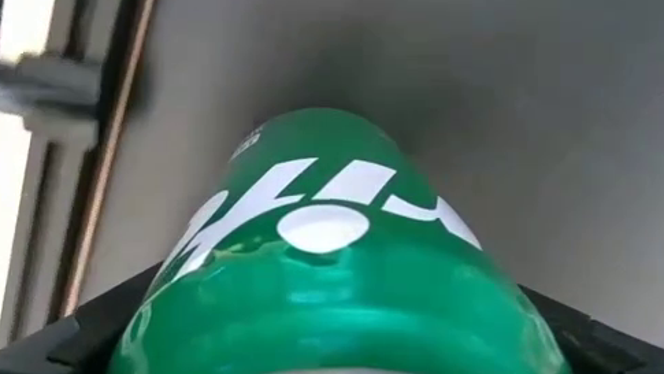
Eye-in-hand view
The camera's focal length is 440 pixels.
Query: How far am I from the upright green soda can at 332,284, measured at the fingertips?
[a] 1.5 in
[b] 2.2 in
Result: [b] 2.2 in
